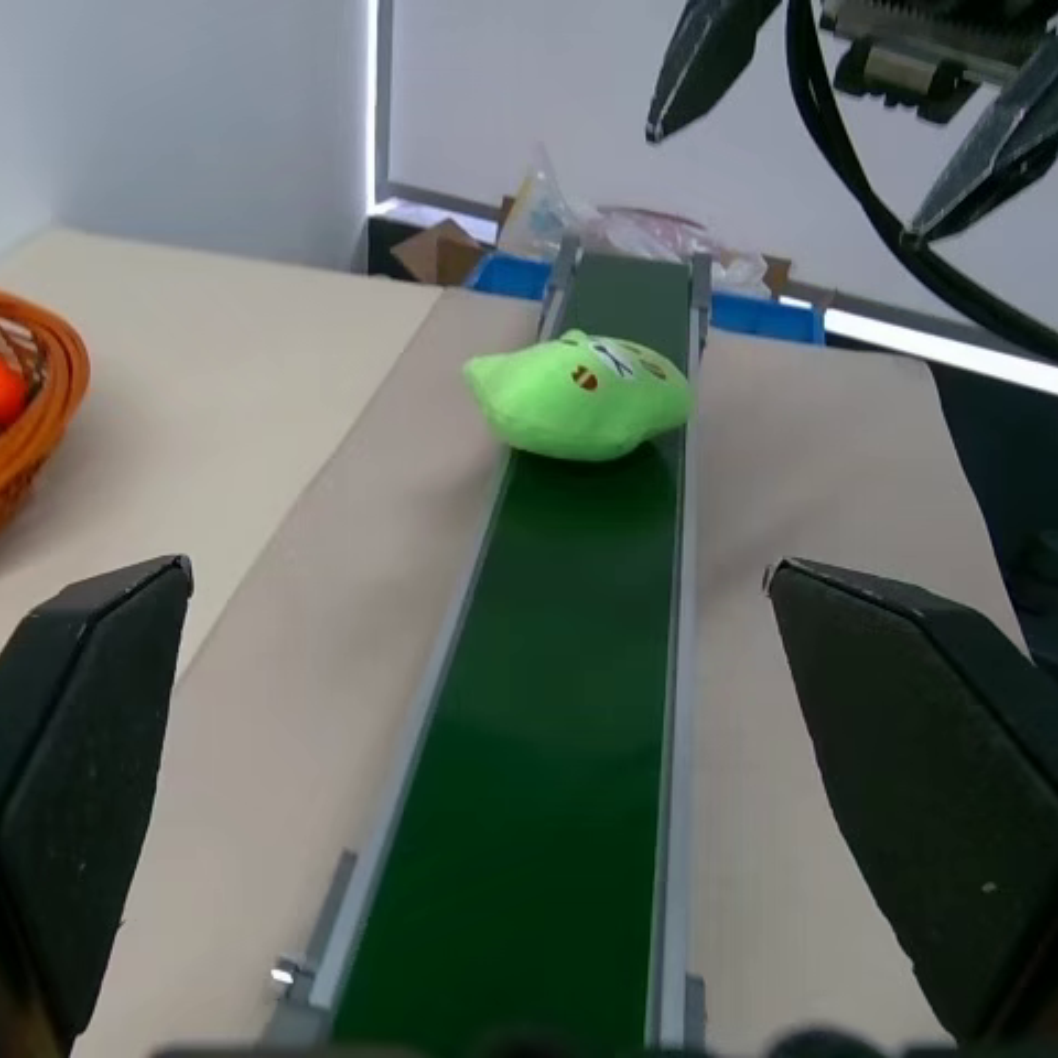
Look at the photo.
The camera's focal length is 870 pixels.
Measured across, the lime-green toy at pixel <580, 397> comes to 62 millimetres.
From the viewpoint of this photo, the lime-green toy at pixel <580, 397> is 374 millimetres away.
